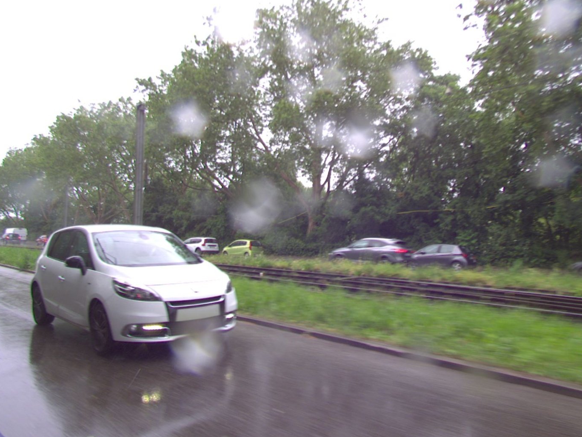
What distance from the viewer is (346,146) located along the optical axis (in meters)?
28.3

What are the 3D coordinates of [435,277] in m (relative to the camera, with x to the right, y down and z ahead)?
(4.98, 1.98, 14.29)

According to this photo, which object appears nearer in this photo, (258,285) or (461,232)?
(258,285)

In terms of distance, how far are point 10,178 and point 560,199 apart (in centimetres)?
8031

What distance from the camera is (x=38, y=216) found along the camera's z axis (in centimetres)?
8358

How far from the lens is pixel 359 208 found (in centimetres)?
3106

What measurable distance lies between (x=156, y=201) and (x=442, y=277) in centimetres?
4391

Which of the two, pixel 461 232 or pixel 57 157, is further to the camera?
pixel 57 157

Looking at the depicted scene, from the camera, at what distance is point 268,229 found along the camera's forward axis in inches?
1579

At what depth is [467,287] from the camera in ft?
39.9

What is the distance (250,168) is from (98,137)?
25.3m

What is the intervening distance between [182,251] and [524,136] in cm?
2770

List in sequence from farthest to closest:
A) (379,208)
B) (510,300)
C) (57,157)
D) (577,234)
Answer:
1. (57,157)
2. (379,208)
3. (577,234)
4. (510,300)

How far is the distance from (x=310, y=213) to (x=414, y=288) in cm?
2535

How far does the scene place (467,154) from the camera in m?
26.9

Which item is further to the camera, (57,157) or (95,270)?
(57,157)

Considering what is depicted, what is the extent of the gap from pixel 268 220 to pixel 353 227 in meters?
11.5

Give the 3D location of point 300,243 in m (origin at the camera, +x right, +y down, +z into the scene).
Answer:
(0.88, 2.11, 36.89)

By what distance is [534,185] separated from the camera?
22348mm

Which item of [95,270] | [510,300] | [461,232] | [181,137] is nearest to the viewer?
[95,270]

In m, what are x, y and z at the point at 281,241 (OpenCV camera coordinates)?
(-0.85, 2.03, 38.98)

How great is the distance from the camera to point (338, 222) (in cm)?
3758

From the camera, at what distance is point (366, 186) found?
3047 cm
